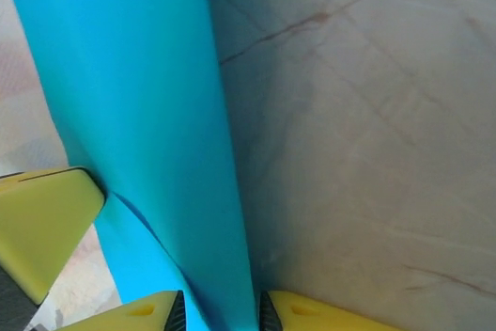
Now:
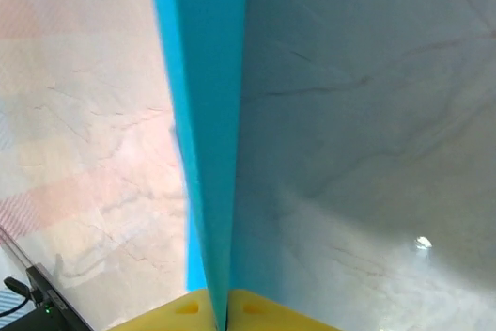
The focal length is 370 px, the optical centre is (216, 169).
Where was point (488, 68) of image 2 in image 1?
[278, 73]
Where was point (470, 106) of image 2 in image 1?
[280, 116]
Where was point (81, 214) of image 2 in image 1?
hidden
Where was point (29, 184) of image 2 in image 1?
hidden
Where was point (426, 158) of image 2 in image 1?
[267, 177]
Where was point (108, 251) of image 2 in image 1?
[77, 307]
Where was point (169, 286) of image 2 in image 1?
out of view
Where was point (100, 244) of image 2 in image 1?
[69, 301]
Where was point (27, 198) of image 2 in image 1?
hidden
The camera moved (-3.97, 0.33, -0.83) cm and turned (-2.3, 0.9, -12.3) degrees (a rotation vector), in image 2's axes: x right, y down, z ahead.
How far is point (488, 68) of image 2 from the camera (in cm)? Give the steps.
Match in image 1: (278, 73)
Lens distortion: small
Without the rotation = (278, 73) rotated by (2.3, -0.9, 12.3) degrees = (293, 72)
Shift in x = 293 - 488 = -195 px
Pixels from centre = 293 - 216 = 77 px
Depth = (focal length * move right - pixels from centre * move ahead) / shift = (370 * (-3.97) - 77 * (-0.83)) / (-195) = (-1468.9 - (-63.91)) / (-195) = -1404.99 / (-195) = 7.2 cm
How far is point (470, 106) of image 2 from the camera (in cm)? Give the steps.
Match in image 1: (280, 116)
Lens distortion: small
Without the rotation = (280, 116) rotated by (2.3, -0.9, 12.3) degrees = (286, 115)
Shift in x = 286 - 470 = -184 px
Pixels from centre = 286 - 216 = 70 px
Depth = (focal length * move right - pixels from centre * move ahead) / shift = (370 * (-3.97) - 70 * (-0.83)) / (-184) = (-1468.9 - (-58.1)) / (-184) = -1410.8 / (-184) = 7.7 cm
